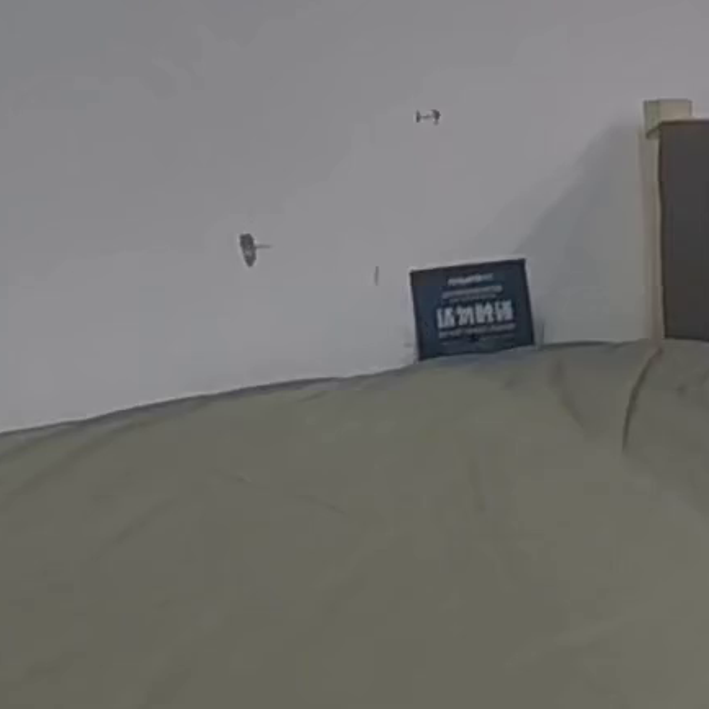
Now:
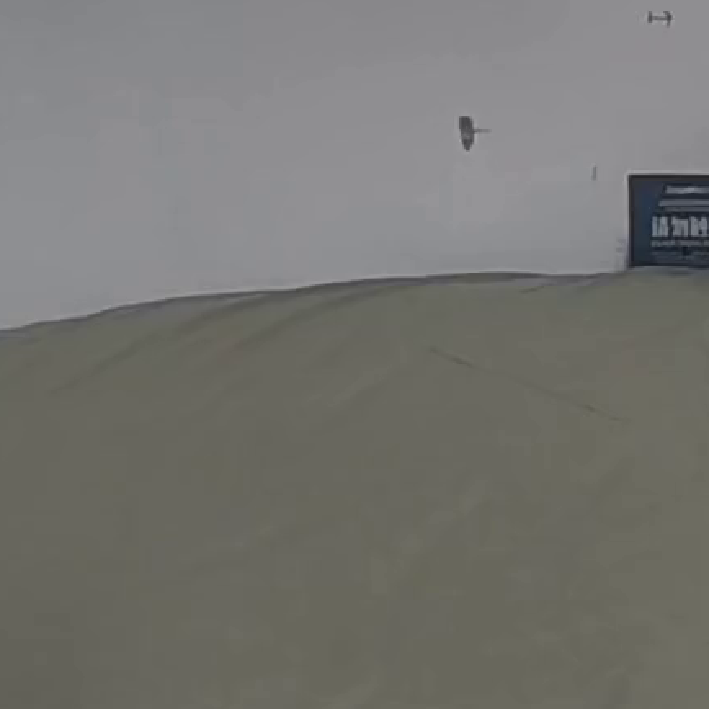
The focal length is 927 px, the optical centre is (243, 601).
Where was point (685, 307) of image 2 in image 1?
[463, 395]
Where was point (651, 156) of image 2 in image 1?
[431, 251]
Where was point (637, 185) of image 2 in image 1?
[420, 281]
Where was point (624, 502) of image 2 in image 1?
[364, 601]
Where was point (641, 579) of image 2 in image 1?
[370, 674]
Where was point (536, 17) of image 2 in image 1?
[308, 130]
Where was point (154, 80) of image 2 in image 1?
out of view
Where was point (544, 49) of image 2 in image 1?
[318, 161]
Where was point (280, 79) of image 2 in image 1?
[67, 216]
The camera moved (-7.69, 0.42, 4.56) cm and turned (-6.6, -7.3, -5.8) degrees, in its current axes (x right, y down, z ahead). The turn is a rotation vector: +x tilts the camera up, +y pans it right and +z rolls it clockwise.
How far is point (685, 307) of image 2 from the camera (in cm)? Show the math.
In image 1: (463, 395)
Lens distortion: too large to triangulate
Depth by eye ≈ 88.1 cm
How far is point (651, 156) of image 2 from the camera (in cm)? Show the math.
In image 1: (431, 251)
Lens distortion: too large to triangulate
Depth by eye ≈ 106.2 cm
